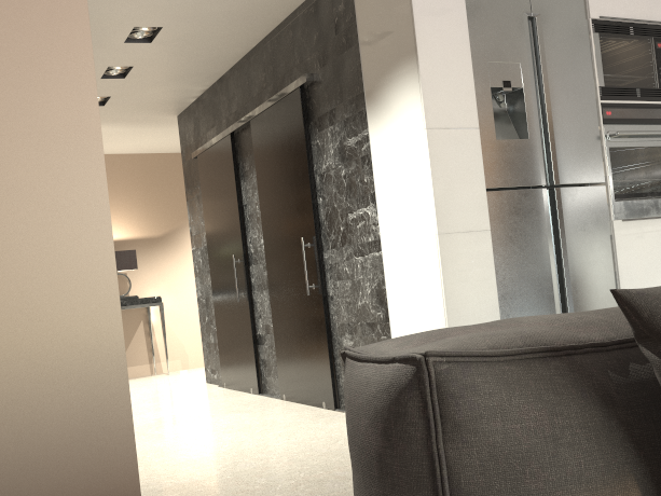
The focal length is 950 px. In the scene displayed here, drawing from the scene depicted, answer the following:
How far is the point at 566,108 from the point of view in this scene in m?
5.04

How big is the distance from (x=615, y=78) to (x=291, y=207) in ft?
7.12

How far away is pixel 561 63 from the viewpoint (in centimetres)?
504

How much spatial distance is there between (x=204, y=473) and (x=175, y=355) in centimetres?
676

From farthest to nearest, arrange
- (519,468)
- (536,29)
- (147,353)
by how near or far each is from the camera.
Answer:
(147,353) → (536,29) → (519,468)

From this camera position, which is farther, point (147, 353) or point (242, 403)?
point (147, 353)

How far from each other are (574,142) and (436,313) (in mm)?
1263

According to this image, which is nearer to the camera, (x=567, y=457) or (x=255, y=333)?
(x=567, y=457)

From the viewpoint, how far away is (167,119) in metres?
9.03

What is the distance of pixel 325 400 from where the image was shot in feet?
19.5

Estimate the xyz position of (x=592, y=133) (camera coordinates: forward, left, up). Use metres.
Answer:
(5.14, -1.43, 0.62)

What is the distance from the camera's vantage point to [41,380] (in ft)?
10.3

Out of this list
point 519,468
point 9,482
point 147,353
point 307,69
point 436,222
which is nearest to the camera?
point 519,468

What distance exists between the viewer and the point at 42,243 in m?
3.17

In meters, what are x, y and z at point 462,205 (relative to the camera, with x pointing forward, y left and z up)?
(4.61, -0.64, 0.21)

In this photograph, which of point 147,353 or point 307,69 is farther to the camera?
point 147,353

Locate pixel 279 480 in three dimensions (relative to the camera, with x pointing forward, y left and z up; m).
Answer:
(3.85, 0.21, -0.95)

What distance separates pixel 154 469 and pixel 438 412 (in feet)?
11.8

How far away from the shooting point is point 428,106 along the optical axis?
4563mm

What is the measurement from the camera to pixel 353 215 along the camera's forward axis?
5.40m

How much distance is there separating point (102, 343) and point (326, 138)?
9.00ft

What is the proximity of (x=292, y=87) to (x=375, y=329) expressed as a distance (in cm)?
169

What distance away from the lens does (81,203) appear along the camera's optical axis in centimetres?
322
